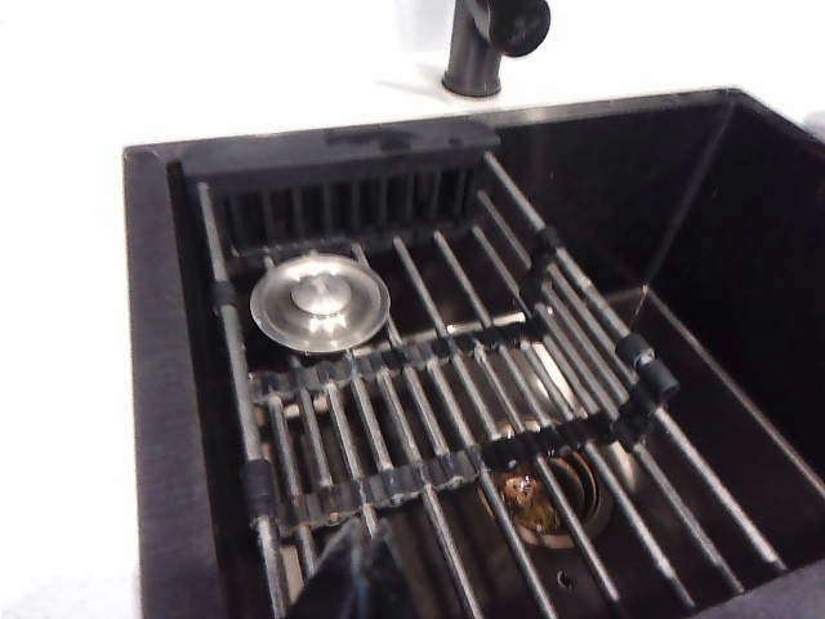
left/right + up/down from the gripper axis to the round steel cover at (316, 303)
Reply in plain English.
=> It's 5.9 centimetres to the left and 9.2 centimetres down in the gripper's frame.
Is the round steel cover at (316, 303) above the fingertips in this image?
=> Yes.
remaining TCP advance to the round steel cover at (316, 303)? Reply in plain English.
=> About 25.3 centimetres, forward only.
